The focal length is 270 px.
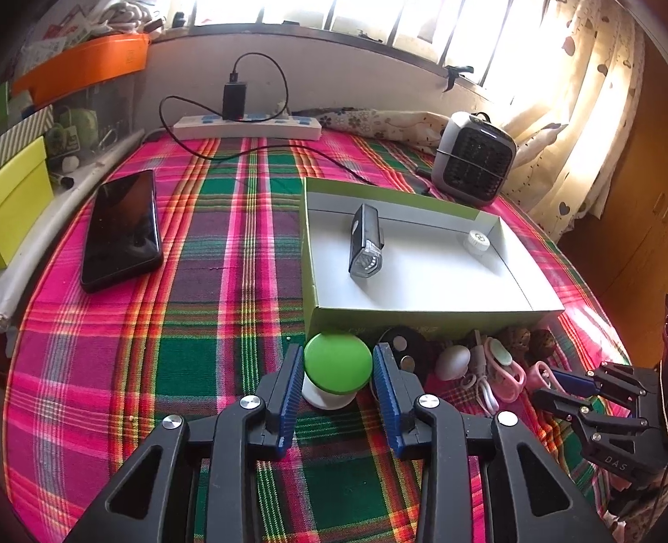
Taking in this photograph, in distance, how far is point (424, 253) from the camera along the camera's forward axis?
24.1 cm

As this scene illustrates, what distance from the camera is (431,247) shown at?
25.1 cm

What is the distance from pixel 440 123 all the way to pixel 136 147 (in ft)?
1.98

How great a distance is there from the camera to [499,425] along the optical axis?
0.193ft

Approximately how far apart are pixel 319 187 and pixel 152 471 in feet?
0.77

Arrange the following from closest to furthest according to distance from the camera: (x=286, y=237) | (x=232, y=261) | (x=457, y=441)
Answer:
(x=457, y=441)
(x=232, y=261)
(x=286, y=237)

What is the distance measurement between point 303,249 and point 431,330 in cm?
10.1

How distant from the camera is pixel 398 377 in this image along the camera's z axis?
0.09 m

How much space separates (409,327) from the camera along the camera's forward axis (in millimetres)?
147

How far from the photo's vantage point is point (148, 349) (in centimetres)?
12.4

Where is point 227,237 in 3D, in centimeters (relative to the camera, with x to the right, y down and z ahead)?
(-8.7, -2.8, 20.4)

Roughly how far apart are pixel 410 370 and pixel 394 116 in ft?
1.66

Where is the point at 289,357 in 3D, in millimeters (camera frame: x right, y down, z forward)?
(-19, 36, 106)

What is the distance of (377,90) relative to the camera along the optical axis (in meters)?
0.48

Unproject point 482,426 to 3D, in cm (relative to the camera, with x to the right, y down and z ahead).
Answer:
(4.8, 5.0, 6.5)

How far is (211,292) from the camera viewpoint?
0.16 metres

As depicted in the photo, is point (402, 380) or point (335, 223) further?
point (335, 223)

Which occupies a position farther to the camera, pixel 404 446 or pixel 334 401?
pixel 334 401

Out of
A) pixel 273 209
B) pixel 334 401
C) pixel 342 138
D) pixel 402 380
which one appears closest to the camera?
pixel 402 380

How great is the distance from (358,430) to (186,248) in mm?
177

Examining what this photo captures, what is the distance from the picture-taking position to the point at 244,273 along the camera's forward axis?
18.0cm

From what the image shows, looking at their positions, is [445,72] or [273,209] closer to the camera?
[273,209]

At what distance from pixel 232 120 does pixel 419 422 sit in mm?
453
